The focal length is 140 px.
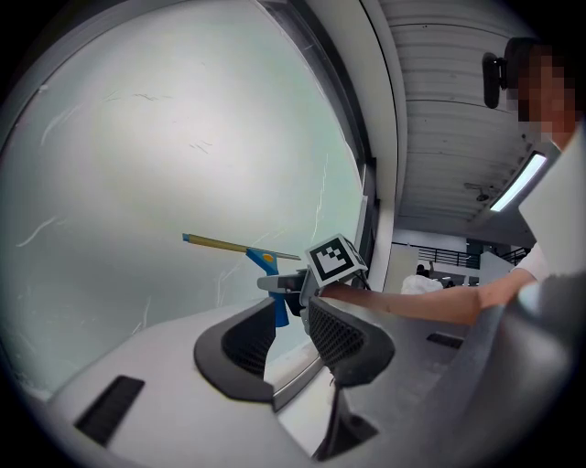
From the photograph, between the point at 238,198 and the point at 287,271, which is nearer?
the point at 238,198

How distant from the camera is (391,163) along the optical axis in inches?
52.15

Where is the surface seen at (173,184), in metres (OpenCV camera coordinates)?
(-0.185, -0.076, 0.173)

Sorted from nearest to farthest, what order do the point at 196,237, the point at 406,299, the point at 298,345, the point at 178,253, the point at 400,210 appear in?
the point at 406,299
the point at 178,253
the point at 196,237
the point at 298,345
the point at 400,210

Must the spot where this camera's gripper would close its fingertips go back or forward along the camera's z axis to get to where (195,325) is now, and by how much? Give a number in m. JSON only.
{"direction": "back", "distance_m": 0.058}

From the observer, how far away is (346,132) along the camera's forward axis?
1019mm

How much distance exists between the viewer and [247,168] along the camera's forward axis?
279 millimetres

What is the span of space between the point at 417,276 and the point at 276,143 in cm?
100.9

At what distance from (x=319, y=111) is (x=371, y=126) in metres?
0.962

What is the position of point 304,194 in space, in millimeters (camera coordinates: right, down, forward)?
(46, -130, 463)

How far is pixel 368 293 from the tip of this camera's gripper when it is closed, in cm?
14.2

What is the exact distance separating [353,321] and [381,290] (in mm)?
2160

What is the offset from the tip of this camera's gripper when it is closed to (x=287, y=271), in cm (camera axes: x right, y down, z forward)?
(-2.1, 7.5, 32.3)

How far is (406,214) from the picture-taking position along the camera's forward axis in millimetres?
2617

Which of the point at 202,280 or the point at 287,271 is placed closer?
the point at 202,280

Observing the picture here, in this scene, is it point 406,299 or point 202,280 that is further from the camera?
point 202,280

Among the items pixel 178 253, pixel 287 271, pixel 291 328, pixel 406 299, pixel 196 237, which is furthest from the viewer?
pixel 291 328

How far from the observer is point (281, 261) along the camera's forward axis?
40.6 cm

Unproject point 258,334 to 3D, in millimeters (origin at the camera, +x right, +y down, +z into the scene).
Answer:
(-21, 65, 75)

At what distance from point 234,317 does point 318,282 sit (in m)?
0.149

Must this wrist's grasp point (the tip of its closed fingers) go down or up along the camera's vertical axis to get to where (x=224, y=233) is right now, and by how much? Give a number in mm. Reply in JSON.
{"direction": "up", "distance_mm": 51}

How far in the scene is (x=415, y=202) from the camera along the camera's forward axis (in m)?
2.131

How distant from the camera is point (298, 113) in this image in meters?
0.388

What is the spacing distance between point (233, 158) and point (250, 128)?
93 mm

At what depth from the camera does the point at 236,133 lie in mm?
243

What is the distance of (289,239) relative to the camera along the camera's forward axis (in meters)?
0.426

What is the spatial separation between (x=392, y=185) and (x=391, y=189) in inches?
4.35
